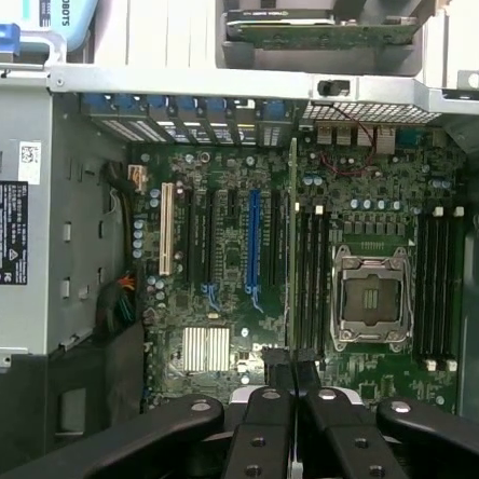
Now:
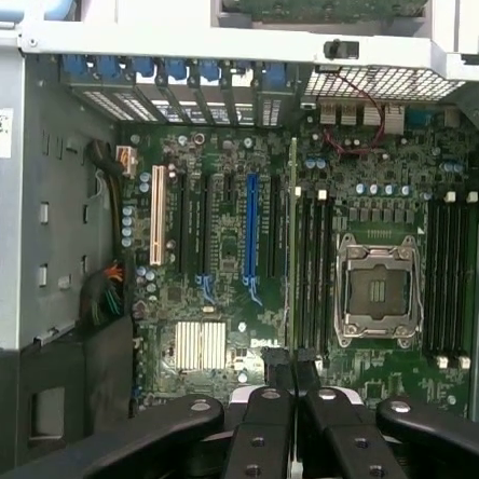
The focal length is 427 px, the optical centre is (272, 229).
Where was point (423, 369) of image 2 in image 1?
[413, 372]
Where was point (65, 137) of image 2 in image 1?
[84, 161]
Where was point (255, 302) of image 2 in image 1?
[256, 309]
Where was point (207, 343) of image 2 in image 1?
[212, 347]
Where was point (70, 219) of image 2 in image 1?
[88, 235]
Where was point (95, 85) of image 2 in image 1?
[112, 115]
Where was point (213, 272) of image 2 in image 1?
[217, 281]
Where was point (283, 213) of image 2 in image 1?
[283, 226]
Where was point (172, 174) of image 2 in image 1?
[179, 190]
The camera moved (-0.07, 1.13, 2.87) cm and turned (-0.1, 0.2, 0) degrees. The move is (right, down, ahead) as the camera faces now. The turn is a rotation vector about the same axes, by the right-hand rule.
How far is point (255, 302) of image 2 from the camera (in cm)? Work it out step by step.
Same point in image 1: (256, 309)
Lens distortion: small
Corrected for the turn = (256, 309) rotated by (0.1, -0.2, 0) degrees = (255, 308)
Parallax in y = 308 - 302 = 6 px, too small to triangulate
Depth by eye ≈ 38.1 cm
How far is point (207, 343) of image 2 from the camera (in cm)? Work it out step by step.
Same point in image 1: (212, 347)
Lens distortion: small
Corrected for the turn = (212, 347) rotated by (0.1, -0.2, 0) degrees = (211, 346)
Parallax in x = 211 - 207 = 4 px, too small to triangulate
Depth by eye ≈ 37.6 cm
